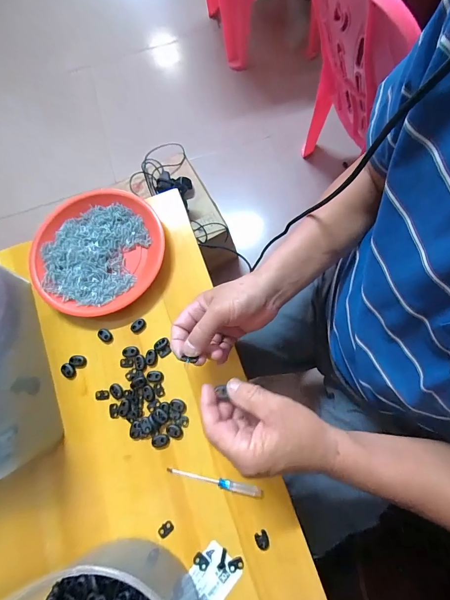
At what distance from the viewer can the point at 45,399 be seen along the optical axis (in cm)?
45.0

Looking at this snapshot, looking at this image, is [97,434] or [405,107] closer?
[405,107]

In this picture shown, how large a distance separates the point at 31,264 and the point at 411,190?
0.513 m

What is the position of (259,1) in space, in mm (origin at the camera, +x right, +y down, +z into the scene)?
(165, -1394, 1241)

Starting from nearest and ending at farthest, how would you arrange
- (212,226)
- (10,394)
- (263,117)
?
(10,394) < (212,226) < (263,117)

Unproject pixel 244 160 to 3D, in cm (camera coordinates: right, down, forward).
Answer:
(7.9, -53.9, 107.7)

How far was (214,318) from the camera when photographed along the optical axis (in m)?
0.319

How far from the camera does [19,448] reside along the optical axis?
15.98 inches

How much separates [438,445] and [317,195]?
1041mm

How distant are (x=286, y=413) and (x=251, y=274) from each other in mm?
151

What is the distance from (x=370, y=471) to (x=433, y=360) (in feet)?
0.385

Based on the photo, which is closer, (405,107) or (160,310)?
(405,107)

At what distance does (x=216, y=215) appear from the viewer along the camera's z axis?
0.781 meters

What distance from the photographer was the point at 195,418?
0.420 metres

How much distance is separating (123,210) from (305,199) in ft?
2.876

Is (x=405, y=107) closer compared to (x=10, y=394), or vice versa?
(x=405, y=107)

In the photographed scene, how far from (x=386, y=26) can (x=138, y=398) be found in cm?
63.1

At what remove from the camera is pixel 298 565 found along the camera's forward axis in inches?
14.38

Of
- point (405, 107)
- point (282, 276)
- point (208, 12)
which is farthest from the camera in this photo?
point (208, 12)

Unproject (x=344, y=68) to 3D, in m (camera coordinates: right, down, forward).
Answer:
(0.236, -0.459, 0.512)

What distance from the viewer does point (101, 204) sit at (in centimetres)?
49.1

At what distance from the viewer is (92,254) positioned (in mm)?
476

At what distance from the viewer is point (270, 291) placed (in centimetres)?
32.9
